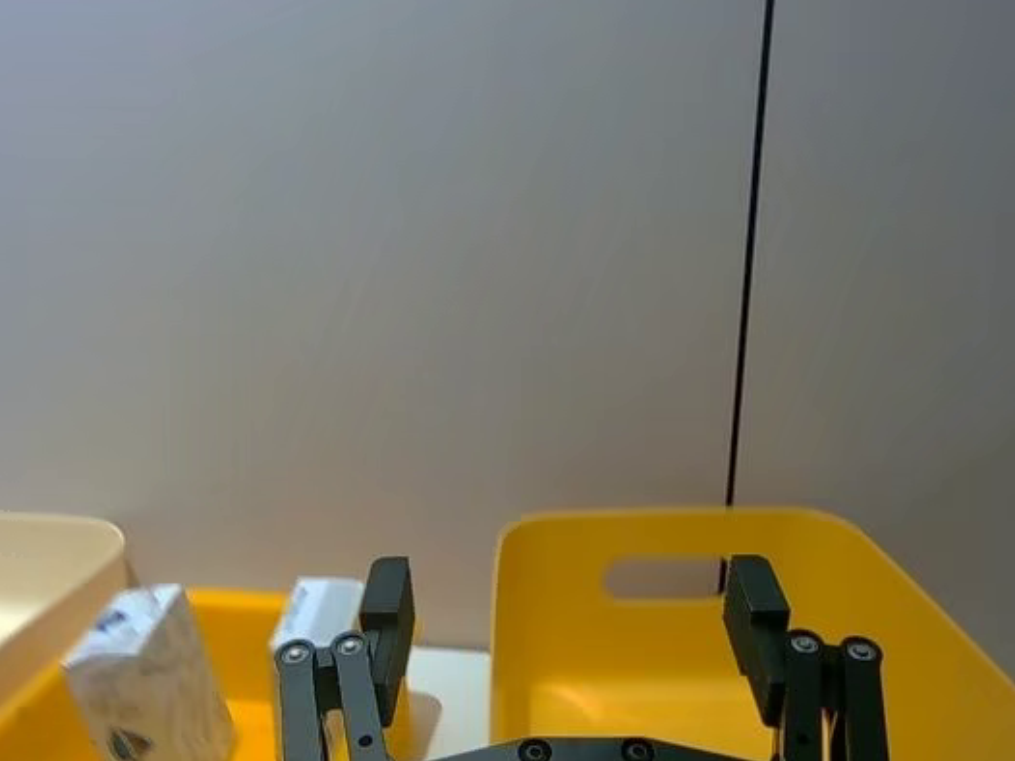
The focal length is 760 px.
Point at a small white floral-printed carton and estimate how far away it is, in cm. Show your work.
Position in the image: (141, 680)
Edge pixels: (90, 731), (216, 684)
Span in the image = √((216 − 90)² + (731 − 684)²) = 134 px
Real span ≈ 6.5 cm
Depth = focal length × real span / span in the image = 760 × 6.5 / 134 = 36.9 cm
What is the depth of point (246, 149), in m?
0.421
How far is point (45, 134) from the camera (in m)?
0.434
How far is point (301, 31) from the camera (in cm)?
39.7
